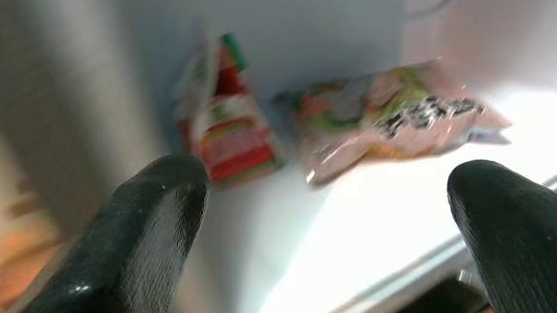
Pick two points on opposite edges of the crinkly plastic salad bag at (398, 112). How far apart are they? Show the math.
Physical size: about 14.6 cm
Edges: (299, 138), (469, 94)
Size in the image = sqrt((469 - 299)^2 + (138 - 94)^2) = 176 px
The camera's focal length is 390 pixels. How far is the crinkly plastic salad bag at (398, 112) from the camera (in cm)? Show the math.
Distance from the camera = focal length * physical size / size in the image = 390 * 14.6 / 176 = 32.4 cm
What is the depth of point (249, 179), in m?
0.304
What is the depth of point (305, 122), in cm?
32.9
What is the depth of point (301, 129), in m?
0.326
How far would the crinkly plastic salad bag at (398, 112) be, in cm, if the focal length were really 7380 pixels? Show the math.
Distance from the camera = focal length * physical size / size in the image = 7380 * 14.6 / 176 = 612.2 cm
